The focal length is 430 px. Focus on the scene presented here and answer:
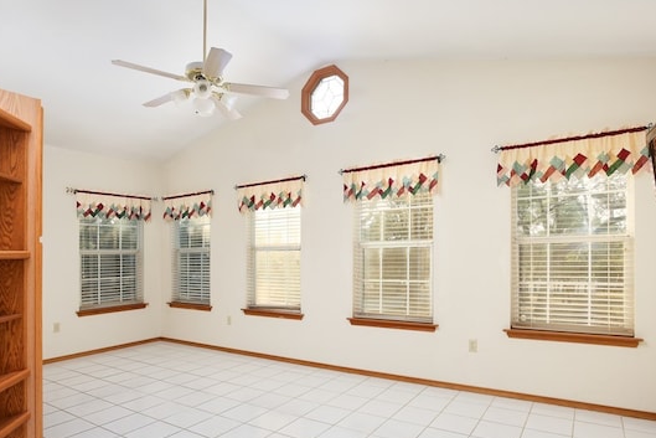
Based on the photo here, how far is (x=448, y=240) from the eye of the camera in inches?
156

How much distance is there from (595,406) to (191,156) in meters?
5.38

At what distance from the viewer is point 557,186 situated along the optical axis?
140 inches

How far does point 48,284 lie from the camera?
5.08 metres

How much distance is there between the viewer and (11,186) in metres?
2.41

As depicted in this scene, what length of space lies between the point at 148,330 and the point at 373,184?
157 inches

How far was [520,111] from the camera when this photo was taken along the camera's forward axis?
146 inches

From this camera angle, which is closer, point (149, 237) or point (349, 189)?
point (349, 189)

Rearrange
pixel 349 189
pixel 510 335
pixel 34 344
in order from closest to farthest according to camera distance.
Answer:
1. pixel 34 344
2. pixel 510 335
3. pixel 349 189

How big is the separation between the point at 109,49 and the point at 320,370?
3.64 metres

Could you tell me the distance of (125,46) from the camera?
375 centimetres

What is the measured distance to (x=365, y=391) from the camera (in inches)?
153

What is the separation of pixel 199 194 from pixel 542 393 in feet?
15.0

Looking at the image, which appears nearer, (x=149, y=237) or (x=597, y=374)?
(x=597, y=374)

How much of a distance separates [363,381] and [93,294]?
3689mm

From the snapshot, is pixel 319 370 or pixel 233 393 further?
pixel 319 370

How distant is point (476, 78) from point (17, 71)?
395 cm

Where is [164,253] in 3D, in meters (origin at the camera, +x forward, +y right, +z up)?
(6.28, -2.35, -0.51)

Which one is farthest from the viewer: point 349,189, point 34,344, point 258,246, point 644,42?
point 258,246

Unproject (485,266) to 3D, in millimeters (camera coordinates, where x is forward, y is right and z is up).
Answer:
(3766, 1393, -418)

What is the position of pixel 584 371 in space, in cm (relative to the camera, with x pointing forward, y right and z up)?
(333, 204, -121)

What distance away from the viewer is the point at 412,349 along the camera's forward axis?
4102 mm

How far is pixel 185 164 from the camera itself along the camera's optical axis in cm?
612
